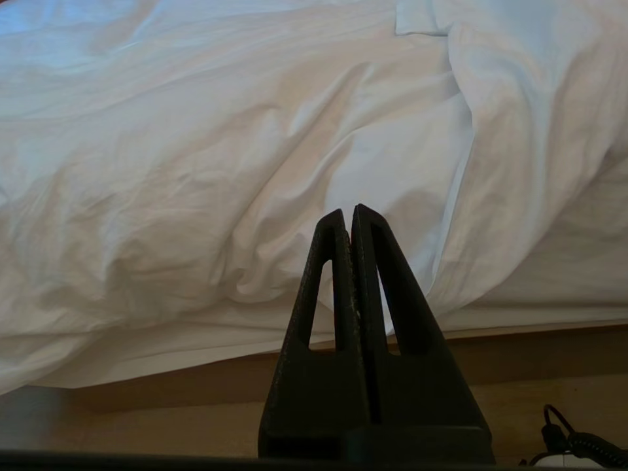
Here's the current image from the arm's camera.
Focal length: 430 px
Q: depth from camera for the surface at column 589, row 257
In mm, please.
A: About 459 mm.
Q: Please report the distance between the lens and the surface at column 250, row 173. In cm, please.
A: About 36.3 cm.
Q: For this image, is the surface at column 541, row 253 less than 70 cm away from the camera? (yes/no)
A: Yes.
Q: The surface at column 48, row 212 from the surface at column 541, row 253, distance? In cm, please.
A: About 48.2 cm.
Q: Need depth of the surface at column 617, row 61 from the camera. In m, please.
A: About 0.351 m.
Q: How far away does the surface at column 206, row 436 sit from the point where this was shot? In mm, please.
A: About 756 mm.
